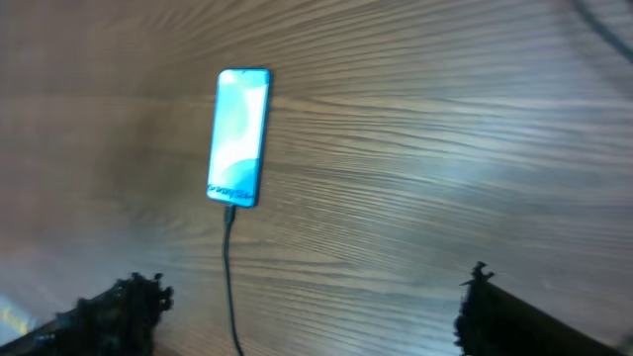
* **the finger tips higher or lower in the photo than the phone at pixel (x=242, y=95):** lower
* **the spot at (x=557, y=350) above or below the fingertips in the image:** below
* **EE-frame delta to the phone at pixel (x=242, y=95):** left 84 millimetres, then up 3 millimetres, then forward 302 millimetres
